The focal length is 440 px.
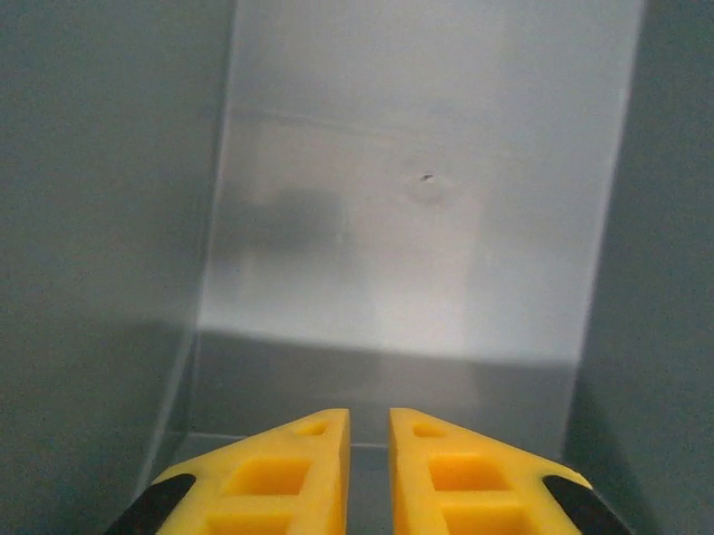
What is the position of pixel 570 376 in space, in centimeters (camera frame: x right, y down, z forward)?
(7.3, 3.8, 15.3)

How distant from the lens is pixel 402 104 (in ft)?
0.439

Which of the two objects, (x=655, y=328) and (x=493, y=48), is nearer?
(x=655, y=328)

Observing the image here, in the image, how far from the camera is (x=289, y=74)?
0.128 m

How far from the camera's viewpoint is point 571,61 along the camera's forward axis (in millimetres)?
141

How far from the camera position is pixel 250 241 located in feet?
0.431

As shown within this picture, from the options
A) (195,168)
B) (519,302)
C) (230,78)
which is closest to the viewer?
(195,168)

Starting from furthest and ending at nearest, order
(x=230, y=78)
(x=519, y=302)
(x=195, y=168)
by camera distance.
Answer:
(x=519, y=302), (x=230, y=78), (x=195, y=168)

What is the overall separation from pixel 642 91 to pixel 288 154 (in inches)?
4.51

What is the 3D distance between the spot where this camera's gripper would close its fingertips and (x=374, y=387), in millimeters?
50

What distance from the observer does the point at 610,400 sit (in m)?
0.124

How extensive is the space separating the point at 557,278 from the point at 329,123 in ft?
0.298

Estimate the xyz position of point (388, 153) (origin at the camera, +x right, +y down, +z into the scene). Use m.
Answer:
(0.008, -0.035, 0.135)

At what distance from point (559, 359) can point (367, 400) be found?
6.8 centimetres

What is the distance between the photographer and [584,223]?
0.147 m

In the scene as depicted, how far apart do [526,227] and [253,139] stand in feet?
0.298

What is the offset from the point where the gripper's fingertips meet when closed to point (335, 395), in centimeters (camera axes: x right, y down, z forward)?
(-1.0, 0.6, 4.8)

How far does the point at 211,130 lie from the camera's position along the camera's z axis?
11.1 centimetres

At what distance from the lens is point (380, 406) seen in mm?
144

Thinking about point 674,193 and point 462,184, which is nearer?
point 674,193

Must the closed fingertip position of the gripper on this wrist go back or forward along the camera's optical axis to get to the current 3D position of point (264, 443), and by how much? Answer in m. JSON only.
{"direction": "back", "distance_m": 0.020}

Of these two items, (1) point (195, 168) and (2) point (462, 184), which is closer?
(1) point (195, 168)

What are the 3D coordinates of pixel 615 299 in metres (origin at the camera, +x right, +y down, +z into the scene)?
(0.074, 0.009, 0.128)

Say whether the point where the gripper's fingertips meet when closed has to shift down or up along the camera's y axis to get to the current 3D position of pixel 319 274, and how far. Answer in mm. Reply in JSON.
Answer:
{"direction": "up", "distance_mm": 33}

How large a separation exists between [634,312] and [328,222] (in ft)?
0.297

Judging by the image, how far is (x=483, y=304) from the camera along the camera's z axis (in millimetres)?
146

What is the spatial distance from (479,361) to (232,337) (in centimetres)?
8.1
